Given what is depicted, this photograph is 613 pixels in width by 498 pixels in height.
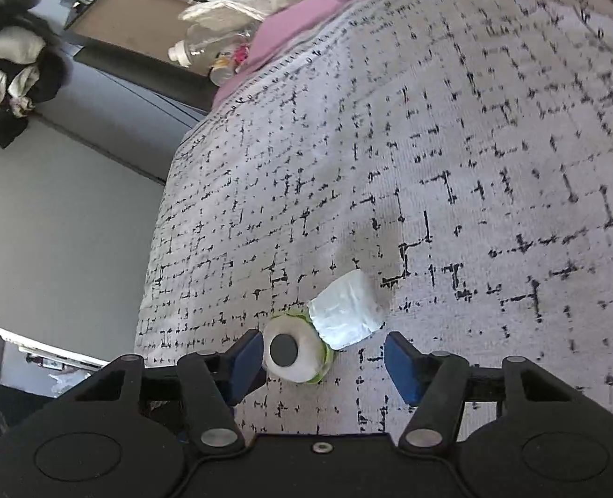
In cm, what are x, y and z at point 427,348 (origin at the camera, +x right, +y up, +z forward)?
(7.1, -5.9, 19.3)

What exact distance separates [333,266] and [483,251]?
0.115m

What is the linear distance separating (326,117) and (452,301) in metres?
0.242

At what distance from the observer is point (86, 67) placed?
0.987 m

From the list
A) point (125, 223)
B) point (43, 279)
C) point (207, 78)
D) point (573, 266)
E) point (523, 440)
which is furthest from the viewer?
point (125, 223)

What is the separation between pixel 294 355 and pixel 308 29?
0.520 meters

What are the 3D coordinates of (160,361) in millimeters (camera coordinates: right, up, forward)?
(-207, -157, 444)

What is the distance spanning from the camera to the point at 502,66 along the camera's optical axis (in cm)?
21.4

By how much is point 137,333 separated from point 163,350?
10.3 cm

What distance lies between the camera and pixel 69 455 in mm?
43

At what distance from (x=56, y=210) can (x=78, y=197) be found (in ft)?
0.399

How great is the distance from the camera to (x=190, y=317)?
1.385 feet

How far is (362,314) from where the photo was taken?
211mm

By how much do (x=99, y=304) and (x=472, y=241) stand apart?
4.780ft

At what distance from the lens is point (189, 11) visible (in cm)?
57.9

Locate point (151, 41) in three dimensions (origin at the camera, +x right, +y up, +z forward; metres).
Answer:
(-0.381, 0.502, 0.678)

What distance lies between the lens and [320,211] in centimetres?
30.2

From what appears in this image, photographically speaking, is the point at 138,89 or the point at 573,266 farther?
the point at 138,89

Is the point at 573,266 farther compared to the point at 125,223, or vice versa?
the point at 125,223

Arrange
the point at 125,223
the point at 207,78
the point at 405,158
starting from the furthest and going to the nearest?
the point at 125,223
the point at 207,78
the point at 405,158

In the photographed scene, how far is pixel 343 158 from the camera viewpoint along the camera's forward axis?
305mm

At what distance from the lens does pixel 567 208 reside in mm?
158
